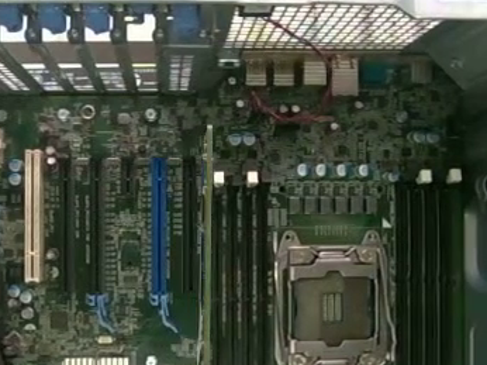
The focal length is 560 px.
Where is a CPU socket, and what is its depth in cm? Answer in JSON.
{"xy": [334, 302], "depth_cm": 36.9}
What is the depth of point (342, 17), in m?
0.280
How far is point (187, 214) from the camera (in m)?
0.365
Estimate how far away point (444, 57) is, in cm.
31.5
